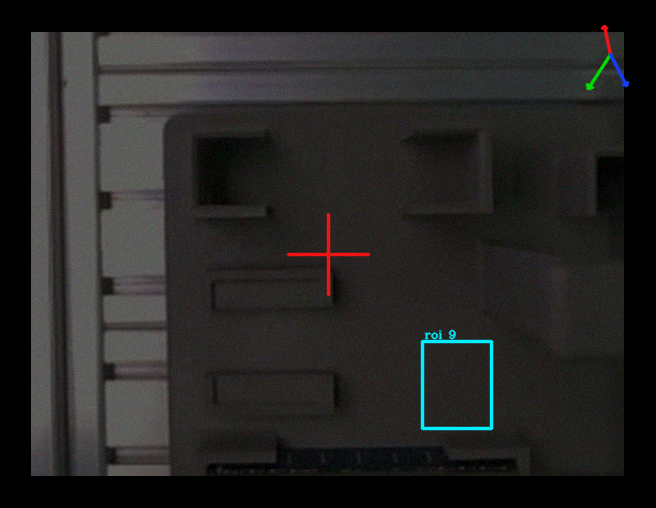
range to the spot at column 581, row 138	400 mm
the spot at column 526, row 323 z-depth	330 mm
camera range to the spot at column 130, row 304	404 mm
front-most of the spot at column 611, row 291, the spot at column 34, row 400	the spot at column 611, row 291
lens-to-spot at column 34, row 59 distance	391 mm
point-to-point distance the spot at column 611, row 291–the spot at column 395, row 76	176 mm
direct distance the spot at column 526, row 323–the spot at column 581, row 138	114 mm
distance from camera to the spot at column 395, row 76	402 mm
